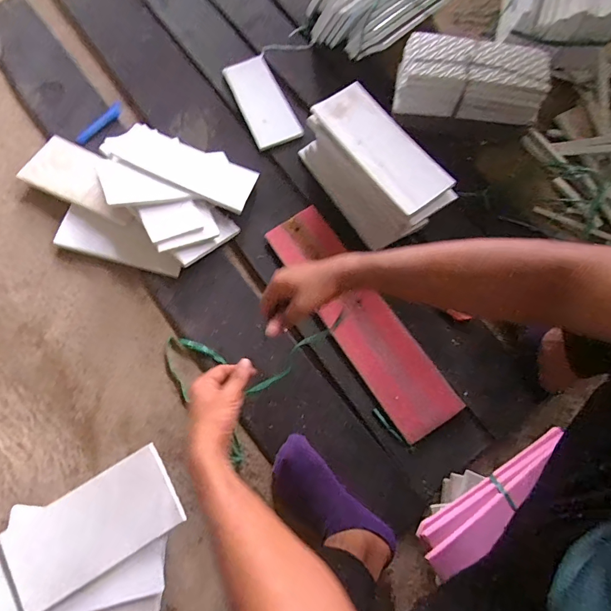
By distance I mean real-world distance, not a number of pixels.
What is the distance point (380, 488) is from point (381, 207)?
0.52 m

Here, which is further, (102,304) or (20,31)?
(20,31)

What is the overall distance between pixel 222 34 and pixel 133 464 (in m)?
1.01

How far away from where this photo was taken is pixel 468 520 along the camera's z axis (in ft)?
1.92

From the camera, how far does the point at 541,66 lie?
796 mm

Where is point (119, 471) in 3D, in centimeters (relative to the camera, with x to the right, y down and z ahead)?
(-31.0, 27.4, 64.6)

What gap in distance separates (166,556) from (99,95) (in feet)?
3.24

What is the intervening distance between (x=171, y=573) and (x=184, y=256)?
0.54 metres

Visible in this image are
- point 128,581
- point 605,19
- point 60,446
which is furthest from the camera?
point 605,19

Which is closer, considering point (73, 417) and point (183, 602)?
point (183, 602)

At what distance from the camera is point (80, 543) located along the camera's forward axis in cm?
63.0

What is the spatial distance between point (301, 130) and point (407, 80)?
0.776 feet

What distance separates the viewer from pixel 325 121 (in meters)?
0.73

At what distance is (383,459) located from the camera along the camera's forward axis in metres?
0.72

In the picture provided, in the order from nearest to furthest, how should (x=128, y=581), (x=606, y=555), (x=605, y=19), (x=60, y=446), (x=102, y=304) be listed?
(x=606, y=555) → (x=128, y=581) → (x=60, y=446) → (x=102, y=304) → (x=605, y=19)

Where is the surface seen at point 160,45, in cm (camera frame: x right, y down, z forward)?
(-37.3, -66.4, 95.9)

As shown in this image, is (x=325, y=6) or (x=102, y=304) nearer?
(x=102, y=304)

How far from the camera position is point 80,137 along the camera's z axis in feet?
2.79

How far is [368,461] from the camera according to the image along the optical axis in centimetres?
72.2

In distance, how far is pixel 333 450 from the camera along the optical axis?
2.394 ft

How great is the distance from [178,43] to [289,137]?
39.8 cm

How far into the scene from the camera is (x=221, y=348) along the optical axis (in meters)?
0.76

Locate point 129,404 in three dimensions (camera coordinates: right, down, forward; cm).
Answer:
(-33.5, 18.7, 73.4)
